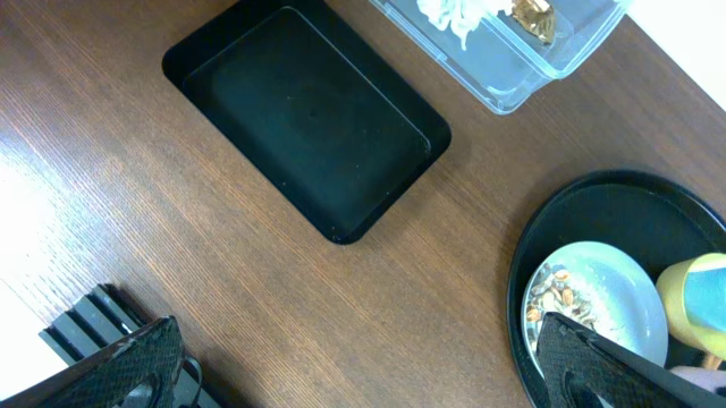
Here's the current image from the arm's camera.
Along where the gripper points, the separation between its tips and the black tray at pixel (338, 132) is 343 millimeters.
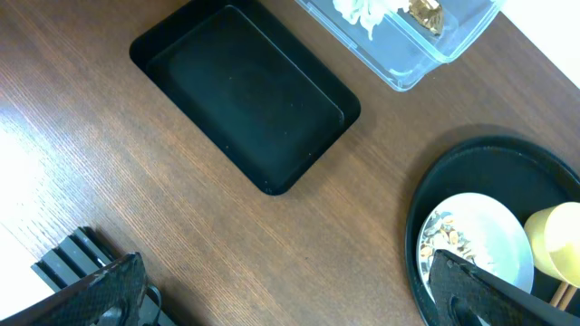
Along where the gripper points, the separation between its tips and the black tray at pixel (245, 80) is 360 millimeters.
